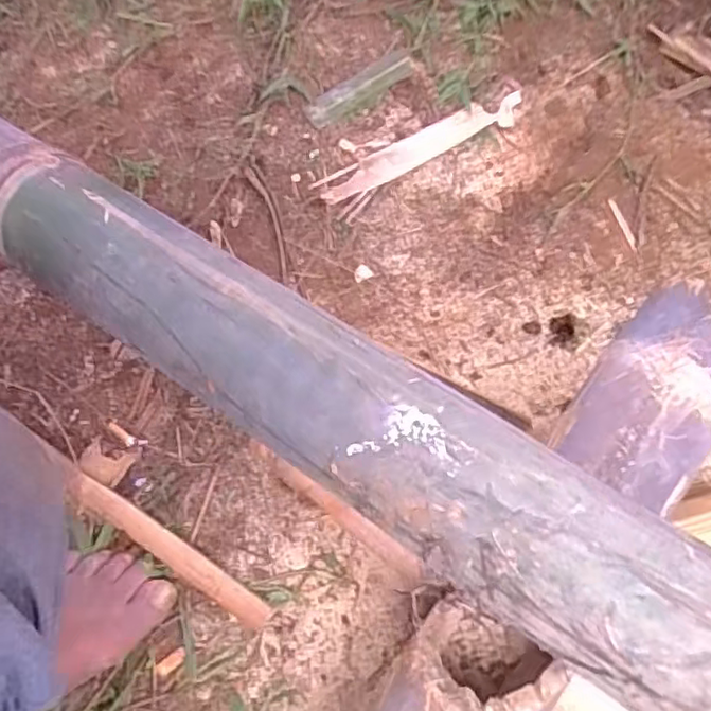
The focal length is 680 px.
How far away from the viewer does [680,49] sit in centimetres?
81.6

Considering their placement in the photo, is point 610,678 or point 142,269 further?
point 142,269

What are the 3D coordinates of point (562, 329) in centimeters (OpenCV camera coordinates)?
(20.5, -2.6, 67.9)

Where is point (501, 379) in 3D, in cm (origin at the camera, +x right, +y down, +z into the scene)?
(14.2, 2.4, 66.6)

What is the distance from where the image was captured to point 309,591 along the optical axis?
596 mm

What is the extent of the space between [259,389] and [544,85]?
0.61 meters

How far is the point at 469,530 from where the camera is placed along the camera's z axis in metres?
0.32

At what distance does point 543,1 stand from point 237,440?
638mm

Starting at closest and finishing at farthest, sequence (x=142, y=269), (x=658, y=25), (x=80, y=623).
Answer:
(x=142, y=269) → (x=80, y=623) → (x=658, y=25)

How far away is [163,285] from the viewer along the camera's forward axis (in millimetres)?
399

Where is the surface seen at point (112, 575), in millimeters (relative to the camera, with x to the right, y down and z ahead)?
(-212, 193, 597)

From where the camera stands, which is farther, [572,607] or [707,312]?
[707,312]

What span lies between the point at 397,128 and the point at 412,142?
0.096ft

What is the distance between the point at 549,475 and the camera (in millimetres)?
329

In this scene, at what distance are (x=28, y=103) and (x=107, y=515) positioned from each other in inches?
19.69

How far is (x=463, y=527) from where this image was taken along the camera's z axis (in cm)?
32.5

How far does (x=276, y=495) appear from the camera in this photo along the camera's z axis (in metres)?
0.63

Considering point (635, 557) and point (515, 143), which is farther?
point (515, 143)

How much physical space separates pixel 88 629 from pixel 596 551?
0.45m

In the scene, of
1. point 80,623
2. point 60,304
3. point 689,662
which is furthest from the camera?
point 60,304

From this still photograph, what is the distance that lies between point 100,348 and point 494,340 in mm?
397

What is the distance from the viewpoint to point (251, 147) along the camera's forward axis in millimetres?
757

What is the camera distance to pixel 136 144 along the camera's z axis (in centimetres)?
77.1
